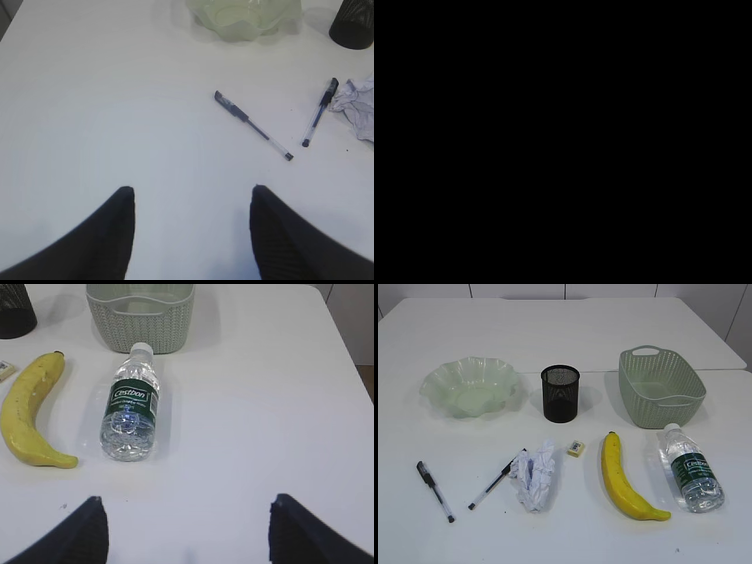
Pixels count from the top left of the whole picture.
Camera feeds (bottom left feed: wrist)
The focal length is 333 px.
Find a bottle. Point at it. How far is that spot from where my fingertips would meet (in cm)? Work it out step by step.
Where the fingertips would meet: pixel (187, 504), depth ~ 12.1 cm
Bottle: pixel (131, 407), depth ~ 37.1 cm
Ahead = object depth - fingertip depth = 37.1 - 12.1 = 25.0 cm
Right of the fingertips ~ -6.4 cm
Down from the fingertips ~ -5.6 cm
Total distance = sqrt(ahead**2 + right**2 + down**2) = sqrt(25.0**2 + (-6.4)**2 + (-5.6)**2) = 26.4 cm
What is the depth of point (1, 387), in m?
0.465
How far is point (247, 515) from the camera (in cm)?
35.6
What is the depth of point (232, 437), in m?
0.422
